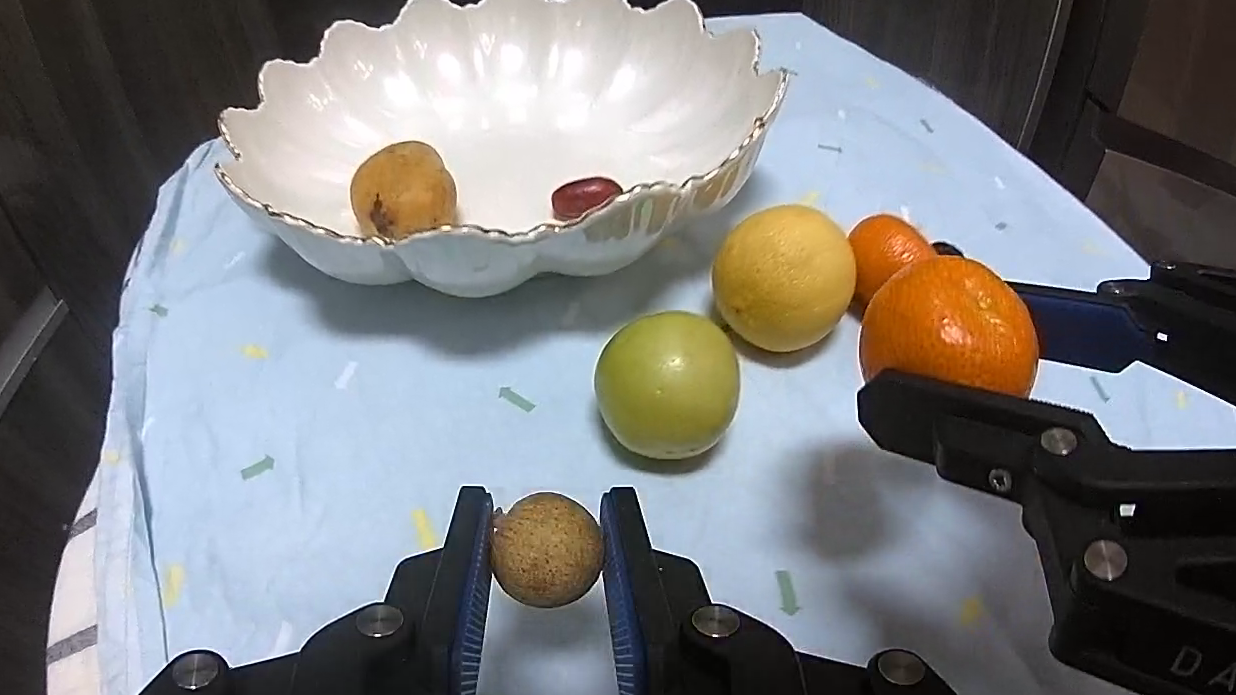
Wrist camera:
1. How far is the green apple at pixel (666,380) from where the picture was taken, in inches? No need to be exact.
7 in
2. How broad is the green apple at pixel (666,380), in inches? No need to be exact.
2 in
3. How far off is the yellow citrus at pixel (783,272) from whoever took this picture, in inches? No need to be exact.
8 in
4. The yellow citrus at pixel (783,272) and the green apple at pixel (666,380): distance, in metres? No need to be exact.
0.06 m
